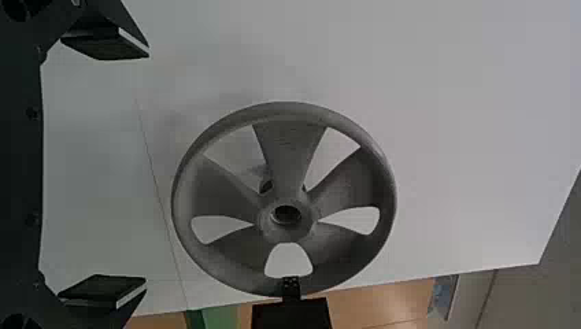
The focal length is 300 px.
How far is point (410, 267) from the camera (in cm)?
62.8
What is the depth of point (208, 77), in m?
0.41
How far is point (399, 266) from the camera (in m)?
0.62
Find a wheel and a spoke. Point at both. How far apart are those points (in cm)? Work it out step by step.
Wheel: at (282, 213), depth ≈ 40.4 cm
Spoke: at (243, 244), depth ≈ 42.1 cm
Offset in the image plane ≈ 7.4 cm
Depth offset = 42.1 - 40.4 = 1.7 cm
Straight-line distance = sqrt(offset in the image plane^2 + depth offset^2) = sqrt(7.4^2 + 1.7^2) = 7.6 cm
